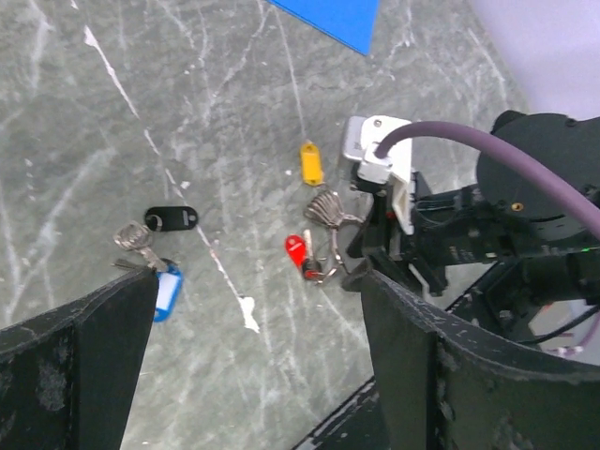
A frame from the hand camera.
If you swept your eyes down from the top edge of the picture, which of the orange-yellow tagged key seen at (x=308, y=150) or the red tag seen at (x=295, y=244) would you come to first?
a. the red tag
b. the orange-yellow tagged key
Answer: b
For 'the gripper does not have the orange-yellow tagged key seen at (x=308, y=150) on its ___ side' to be inaccurate in the camera view, which word goes in the blank, right or left?
a. left
b. right
Answer: b
